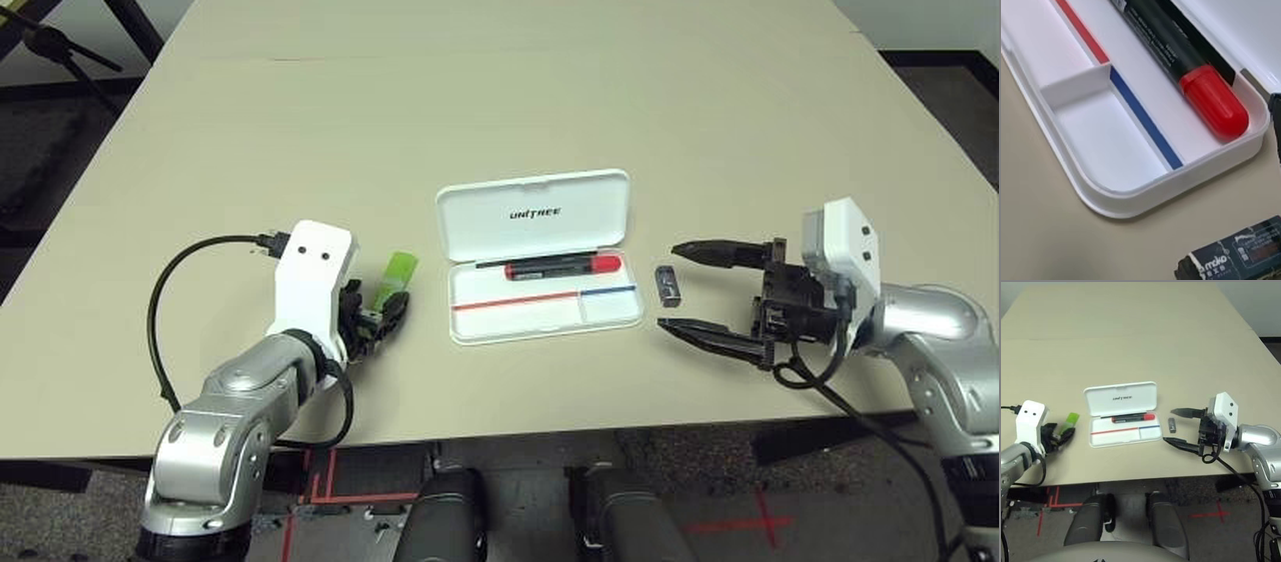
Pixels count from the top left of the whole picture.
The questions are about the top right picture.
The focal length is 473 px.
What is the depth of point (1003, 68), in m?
0.226
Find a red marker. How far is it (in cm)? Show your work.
Pixel: (1171, 37)
Edges: (1156, 59), (1185, 36)
Apparent size = √((1185 − 1156)² + (59 − 36)²) = 37 px
True size ≈ 1.7 cm
Depth = focal length × true size ÷ apparent size = 473 × 1.7 ÷ 37 = 21.7 cm
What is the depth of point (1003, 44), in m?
0.230
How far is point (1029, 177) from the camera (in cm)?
18.9
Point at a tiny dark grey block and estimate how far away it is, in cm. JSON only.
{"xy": [1245, 253], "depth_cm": 15.8}
